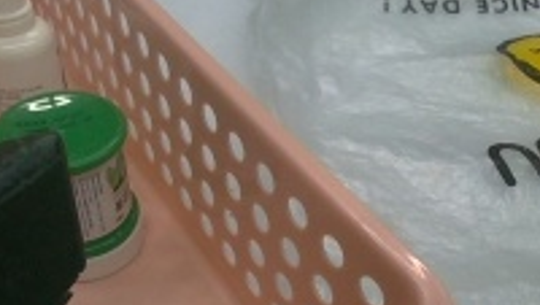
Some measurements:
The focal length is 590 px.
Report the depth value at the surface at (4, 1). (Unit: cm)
That's 22.3 cm.
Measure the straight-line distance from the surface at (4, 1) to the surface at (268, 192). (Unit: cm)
~12.8 cm
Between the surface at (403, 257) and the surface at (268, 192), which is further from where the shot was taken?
The surface at (268, 192), it's more distant.
